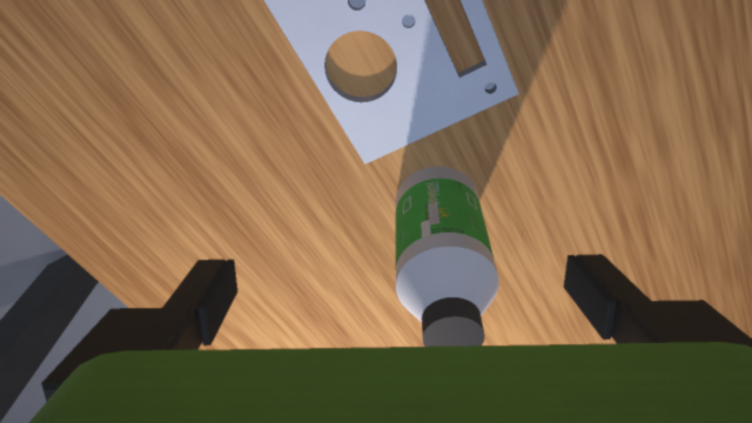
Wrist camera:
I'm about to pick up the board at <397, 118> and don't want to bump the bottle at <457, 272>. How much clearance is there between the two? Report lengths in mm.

24 millimetres

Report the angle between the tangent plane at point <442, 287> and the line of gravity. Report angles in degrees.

32°

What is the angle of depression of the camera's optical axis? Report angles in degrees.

55°

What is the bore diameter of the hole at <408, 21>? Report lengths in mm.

7 millimetres

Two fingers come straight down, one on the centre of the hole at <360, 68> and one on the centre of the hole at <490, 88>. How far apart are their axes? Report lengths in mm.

75 millimetres

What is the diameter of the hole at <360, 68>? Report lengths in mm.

41 millimetres

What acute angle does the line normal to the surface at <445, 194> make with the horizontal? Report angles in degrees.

0°

